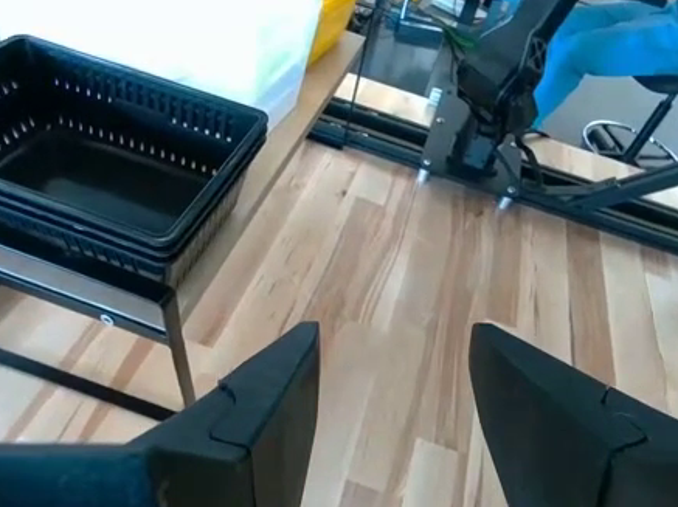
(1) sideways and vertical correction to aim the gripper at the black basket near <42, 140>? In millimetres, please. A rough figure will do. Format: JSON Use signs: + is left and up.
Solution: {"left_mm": 206, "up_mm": 20}
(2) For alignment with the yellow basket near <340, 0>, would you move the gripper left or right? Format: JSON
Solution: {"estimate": "left"}
